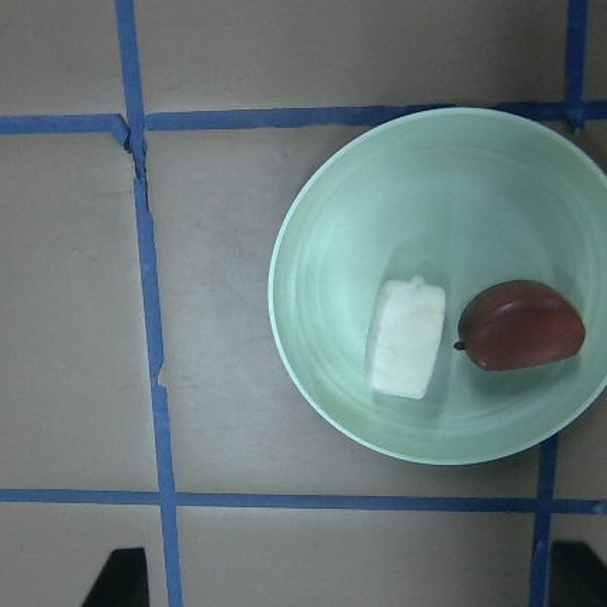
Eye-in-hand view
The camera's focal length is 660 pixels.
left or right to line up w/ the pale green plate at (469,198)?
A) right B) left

A

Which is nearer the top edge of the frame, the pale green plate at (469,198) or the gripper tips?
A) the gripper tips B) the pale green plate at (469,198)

B

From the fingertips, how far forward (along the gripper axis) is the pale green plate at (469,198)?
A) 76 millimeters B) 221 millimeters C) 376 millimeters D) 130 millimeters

B

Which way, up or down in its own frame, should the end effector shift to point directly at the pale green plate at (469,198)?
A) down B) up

B

